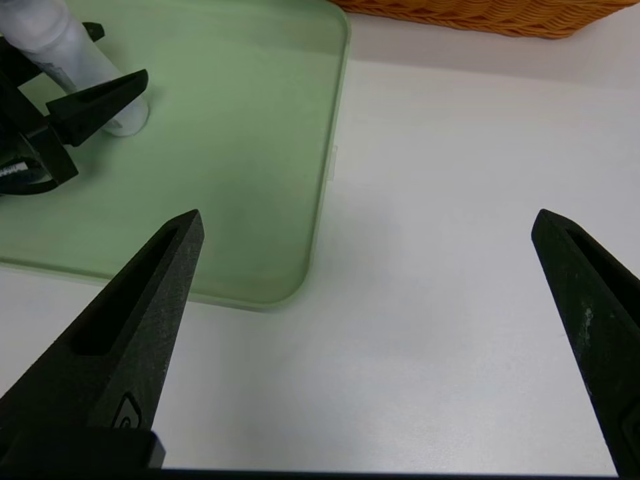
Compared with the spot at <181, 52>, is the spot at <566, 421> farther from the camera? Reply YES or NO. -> NO.
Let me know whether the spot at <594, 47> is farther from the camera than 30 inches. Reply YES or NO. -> NO.
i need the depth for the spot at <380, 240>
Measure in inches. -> 13.1 inches.
